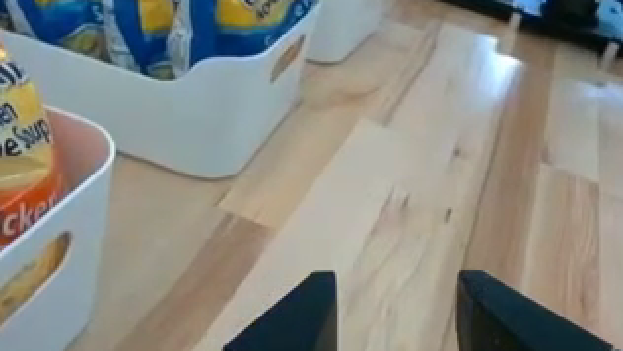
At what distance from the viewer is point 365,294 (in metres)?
0.320

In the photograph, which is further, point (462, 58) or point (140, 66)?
point (462, 58)

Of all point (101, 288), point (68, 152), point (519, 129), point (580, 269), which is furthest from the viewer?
point (519, 129)

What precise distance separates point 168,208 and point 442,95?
27.6 cm

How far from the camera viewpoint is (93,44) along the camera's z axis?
0.364 meters

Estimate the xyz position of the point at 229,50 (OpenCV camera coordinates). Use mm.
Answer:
(-41, -63, 326)

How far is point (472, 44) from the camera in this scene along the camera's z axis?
2.113 ft

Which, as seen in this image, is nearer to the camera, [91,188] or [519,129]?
[91,188]

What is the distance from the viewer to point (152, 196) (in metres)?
0.353

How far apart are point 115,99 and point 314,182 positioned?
0.409 ft

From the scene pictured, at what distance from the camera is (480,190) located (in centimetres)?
42.2

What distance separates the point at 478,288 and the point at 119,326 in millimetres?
214

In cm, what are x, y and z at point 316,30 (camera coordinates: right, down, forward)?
(0.5, -11.7, 52.2)

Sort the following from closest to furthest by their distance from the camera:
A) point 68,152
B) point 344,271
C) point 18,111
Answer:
point 18,111
point 68,152
point 344,271

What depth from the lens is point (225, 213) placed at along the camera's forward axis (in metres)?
0.352

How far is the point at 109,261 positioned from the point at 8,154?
11.7 centimetres

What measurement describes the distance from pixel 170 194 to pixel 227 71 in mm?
79

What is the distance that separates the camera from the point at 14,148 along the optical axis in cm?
20.2

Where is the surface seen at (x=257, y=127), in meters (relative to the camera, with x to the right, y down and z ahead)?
(-0.032, -0.029, 0.389)

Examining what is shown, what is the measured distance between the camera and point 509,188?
0.429m

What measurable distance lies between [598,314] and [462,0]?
19.24 inches

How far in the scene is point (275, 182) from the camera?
38.6 centimetres

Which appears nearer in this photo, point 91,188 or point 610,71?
point 91,188
